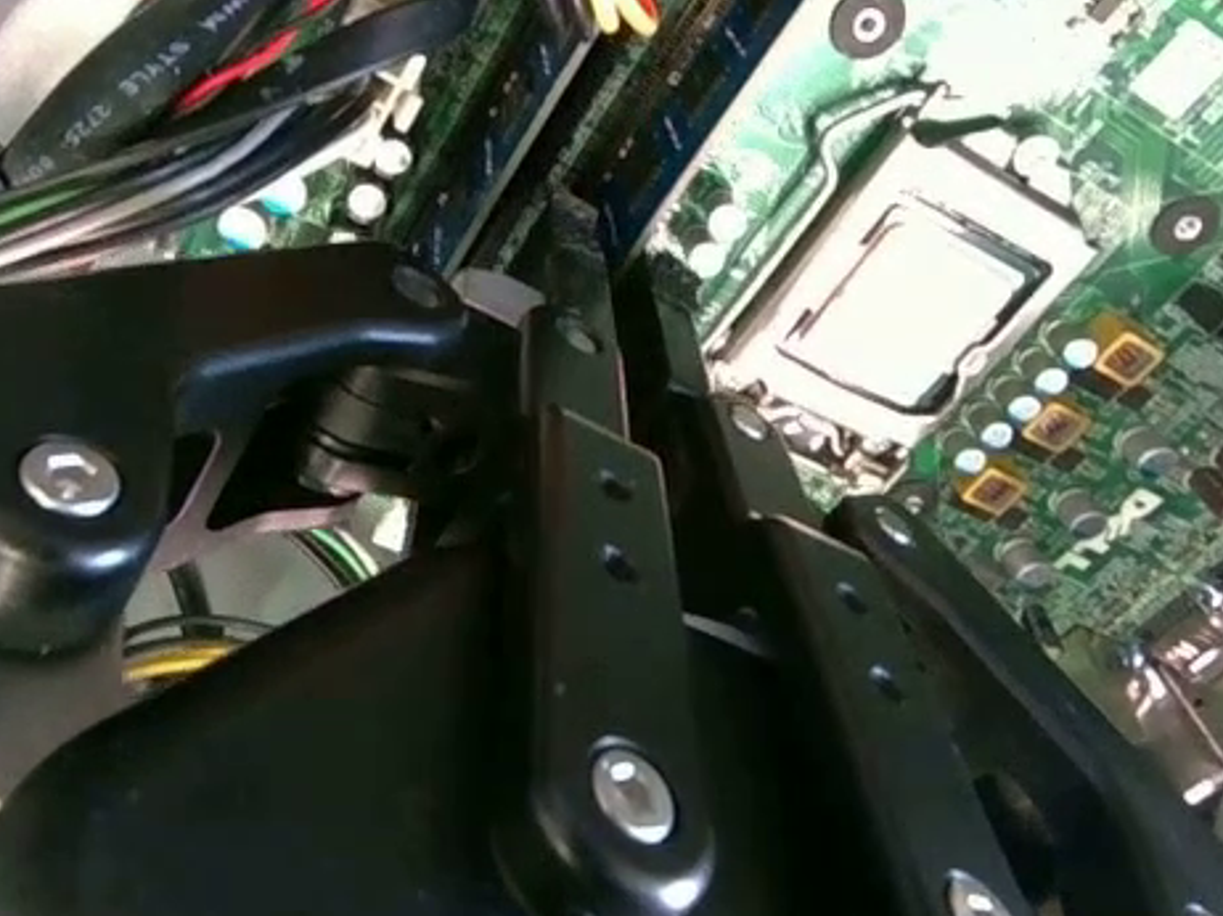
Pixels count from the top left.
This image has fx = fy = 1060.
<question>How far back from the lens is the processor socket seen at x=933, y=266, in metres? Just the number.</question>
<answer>0.183</answer>
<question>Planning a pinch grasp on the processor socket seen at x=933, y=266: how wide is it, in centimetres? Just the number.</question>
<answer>5.5</answer>
